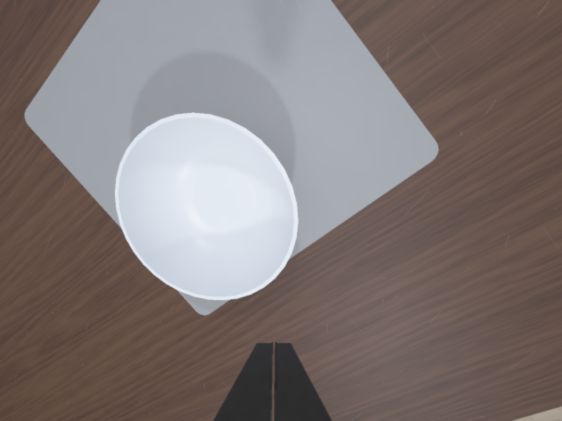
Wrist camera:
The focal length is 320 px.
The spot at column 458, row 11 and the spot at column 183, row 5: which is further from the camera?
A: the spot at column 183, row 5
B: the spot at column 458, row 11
A
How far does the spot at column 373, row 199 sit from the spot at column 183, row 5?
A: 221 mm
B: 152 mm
A
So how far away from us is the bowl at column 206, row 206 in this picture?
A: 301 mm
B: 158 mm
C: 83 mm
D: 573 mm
A
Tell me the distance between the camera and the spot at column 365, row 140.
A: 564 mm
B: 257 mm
B
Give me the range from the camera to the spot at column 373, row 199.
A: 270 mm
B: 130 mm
A
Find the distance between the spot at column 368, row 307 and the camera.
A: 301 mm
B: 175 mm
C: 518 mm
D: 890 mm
A
